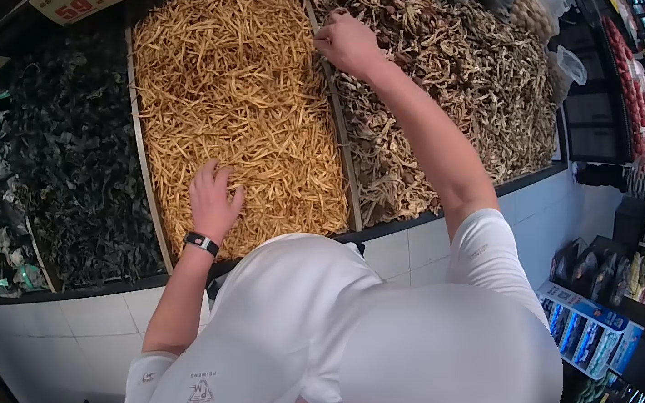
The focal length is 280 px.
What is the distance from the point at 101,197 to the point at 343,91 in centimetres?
56.3

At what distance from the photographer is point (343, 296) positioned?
1.024ft

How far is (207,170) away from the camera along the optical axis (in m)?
0.49

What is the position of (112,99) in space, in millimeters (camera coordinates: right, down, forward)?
(-430, -222, 435)

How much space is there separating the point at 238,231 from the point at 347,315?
37.4 cm

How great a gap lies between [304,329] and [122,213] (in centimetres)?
47.6

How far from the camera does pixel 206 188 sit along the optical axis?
486mm

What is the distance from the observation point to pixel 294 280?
1.123 feet

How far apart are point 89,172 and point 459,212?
2.105 feet

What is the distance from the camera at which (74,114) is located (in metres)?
0.36

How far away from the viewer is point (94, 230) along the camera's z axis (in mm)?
493

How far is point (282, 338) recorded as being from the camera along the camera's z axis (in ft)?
0.83

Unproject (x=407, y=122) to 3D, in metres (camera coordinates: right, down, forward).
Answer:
(0.125, -0.113, 0.380)

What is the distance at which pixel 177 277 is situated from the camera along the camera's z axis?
417 millimetres

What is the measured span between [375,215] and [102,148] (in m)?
0.63

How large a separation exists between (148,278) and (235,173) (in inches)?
12.74

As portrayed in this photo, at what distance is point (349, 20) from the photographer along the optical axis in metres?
0.39

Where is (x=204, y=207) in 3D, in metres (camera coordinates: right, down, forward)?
(-0.217, 0.011, 0.485)
